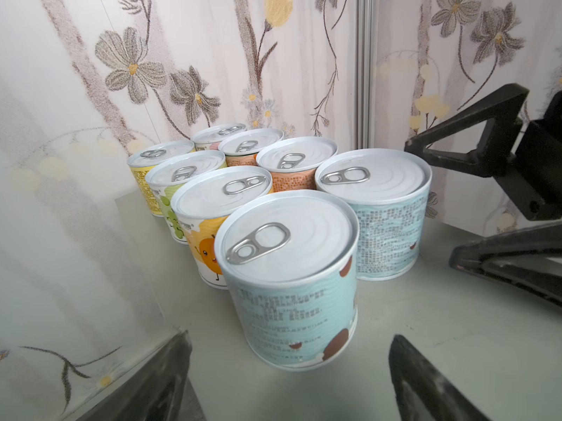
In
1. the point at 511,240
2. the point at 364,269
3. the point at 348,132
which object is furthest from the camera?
the point at 348,132

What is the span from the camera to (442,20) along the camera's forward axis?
52.7cm

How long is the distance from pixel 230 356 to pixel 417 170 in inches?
6.25

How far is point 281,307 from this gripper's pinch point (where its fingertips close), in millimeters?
13

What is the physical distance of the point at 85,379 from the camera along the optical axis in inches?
19.36

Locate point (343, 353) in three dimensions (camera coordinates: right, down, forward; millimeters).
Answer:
(35, 73, 129)

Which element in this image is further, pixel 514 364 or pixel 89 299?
pixel 89 299

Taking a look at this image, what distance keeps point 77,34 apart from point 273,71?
1.158 feet

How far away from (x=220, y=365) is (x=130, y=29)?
473 millimetres

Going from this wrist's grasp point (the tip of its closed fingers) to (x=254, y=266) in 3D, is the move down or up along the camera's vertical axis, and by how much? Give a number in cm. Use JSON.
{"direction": "up", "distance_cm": 2.6}

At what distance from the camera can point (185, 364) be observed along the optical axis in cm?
9.5

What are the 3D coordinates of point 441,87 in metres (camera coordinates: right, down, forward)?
(0.409, -0.293, 0.581)

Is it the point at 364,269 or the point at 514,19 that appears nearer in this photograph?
the point at 364,269

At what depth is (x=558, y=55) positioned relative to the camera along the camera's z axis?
420mm

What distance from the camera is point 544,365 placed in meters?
0.108

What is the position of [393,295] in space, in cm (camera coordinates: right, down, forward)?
(7.4, 5.1, 15.1)

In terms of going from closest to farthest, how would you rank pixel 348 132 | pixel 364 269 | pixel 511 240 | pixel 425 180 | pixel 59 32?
pixel 511 240 < pixel 425 180 < pixel 364 269 < pixel 59 32 < pixel 348 132

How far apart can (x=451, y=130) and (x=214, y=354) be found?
212 mm

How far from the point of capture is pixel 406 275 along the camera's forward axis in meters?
0.161

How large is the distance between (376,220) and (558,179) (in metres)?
0.126

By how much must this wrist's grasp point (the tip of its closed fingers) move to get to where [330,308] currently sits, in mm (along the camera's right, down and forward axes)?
(21, -8, 12)

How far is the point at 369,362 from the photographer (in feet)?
0.403

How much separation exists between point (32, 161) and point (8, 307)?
0.730 feet

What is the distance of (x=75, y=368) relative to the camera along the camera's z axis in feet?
1.558

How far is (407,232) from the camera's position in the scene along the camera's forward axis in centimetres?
14.2

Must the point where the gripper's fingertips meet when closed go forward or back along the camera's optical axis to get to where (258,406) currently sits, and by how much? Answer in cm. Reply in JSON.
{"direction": "forward", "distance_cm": 2.2}
